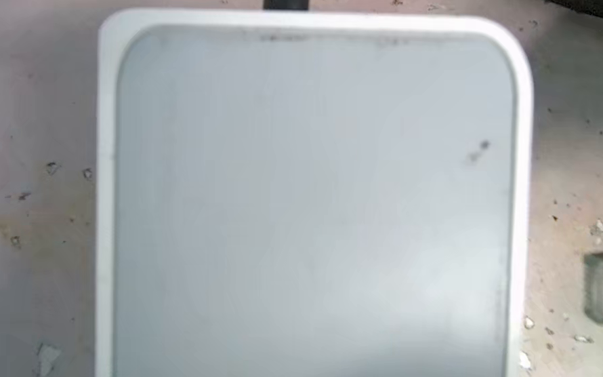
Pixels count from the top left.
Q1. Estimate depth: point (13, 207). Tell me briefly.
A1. Judging by eye, point (13, 207) is 14.0 cm from the camera.

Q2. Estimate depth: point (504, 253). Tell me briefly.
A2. Judging by eye, point (504, 253) is 7.4 cm from the camera.

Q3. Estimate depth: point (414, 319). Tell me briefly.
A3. Judging by eye, point (414, 319) is 7.4 cm from the camera.

